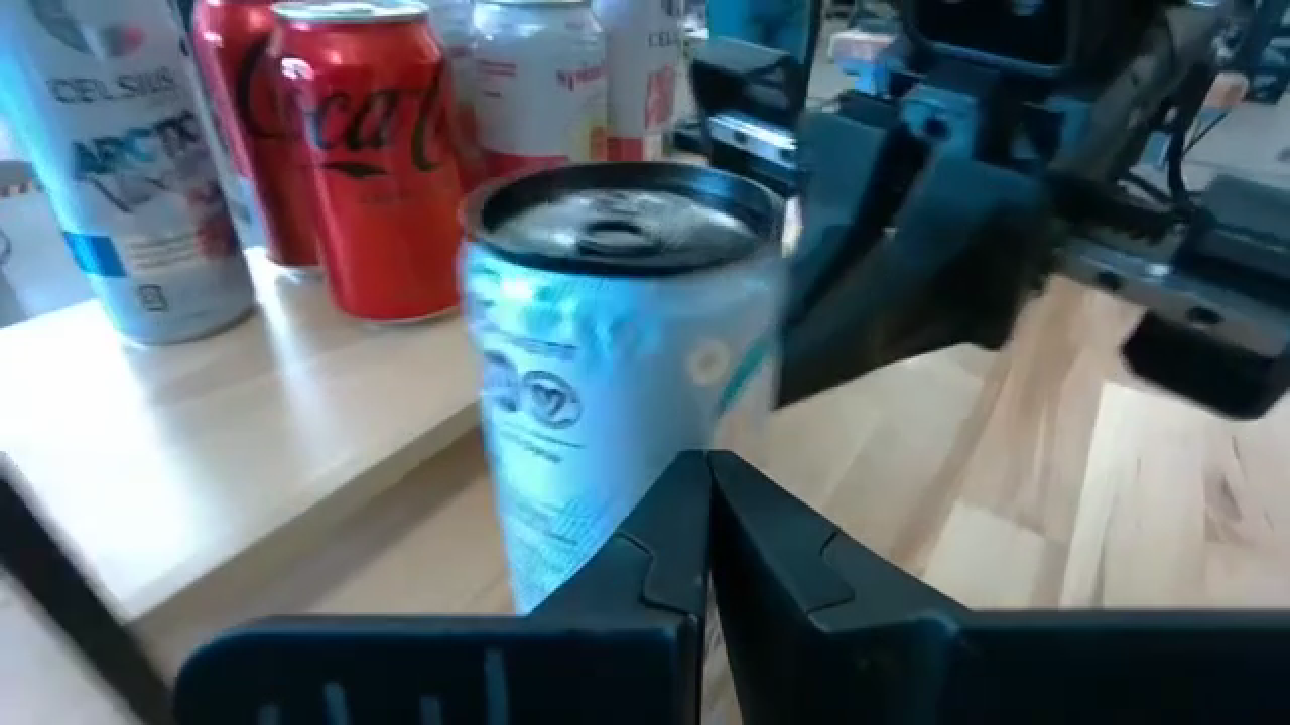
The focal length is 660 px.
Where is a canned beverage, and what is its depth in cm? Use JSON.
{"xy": [625, 280], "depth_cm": 9.5}
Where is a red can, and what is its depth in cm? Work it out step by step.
Location: (365, 67)
Endpoints: (311, 170), (454, 134)
Apparent size = √((454 − 311)² + (170 − 134)²) = 147 px
Physical size ≈ 5.5 cm
Distance from the camera = focal length × physical size ÷ apparent size = 660 × 5.5 ÷ 147 = 24.7 cm
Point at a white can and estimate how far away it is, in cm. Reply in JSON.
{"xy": [633, 127], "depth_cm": 37.1}
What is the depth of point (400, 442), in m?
0.227
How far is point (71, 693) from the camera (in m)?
0.193
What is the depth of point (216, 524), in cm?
19.3
